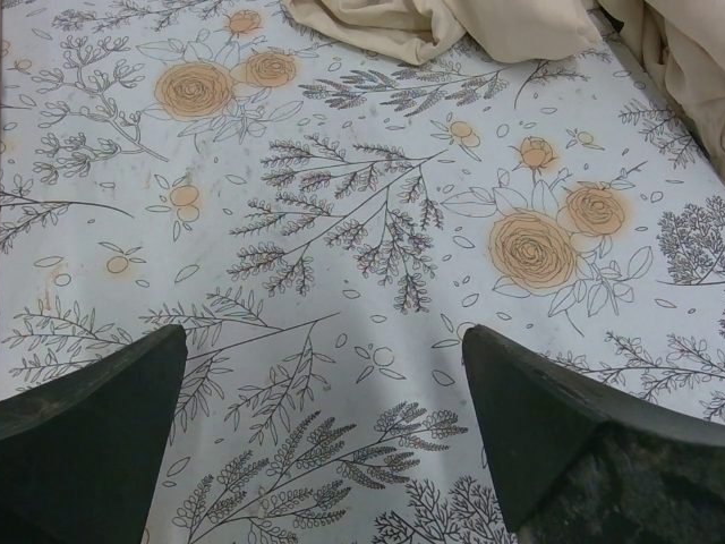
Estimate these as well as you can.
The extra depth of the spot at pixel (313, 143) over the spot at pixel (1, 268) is 2 in.
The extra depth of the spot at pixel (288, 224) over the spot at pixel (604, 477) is 5 in.
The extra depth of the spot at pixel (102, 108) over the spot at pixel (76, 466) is 6 in.
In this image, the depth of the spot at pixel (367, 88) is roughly 10 in.
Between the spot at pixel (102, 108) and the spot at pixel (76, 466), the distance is 8 in.
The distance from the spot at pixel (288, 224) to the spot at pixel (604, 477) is 6 in.
